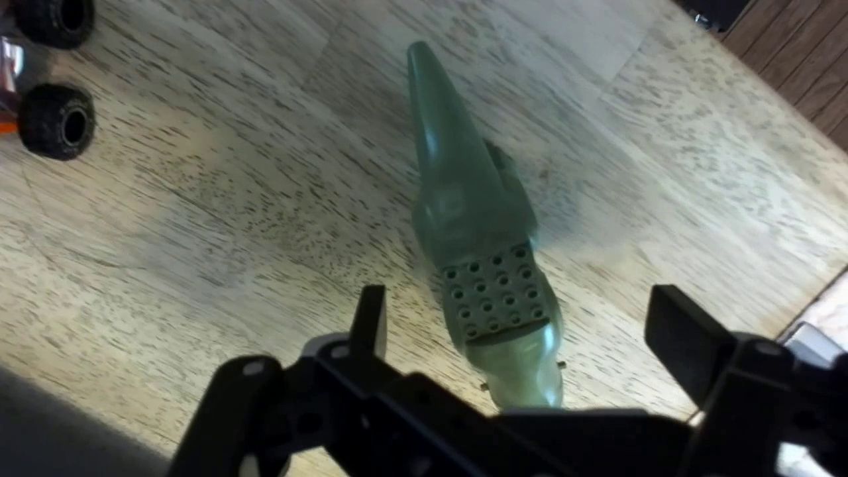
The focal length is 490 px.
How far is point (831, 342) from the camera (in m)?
0.225
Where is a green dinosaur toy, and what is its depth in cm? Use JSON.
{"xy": [474, 221], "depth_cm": 15.5}
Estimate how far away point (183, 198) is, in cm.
20.6
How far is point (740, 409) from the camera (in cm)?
8.8
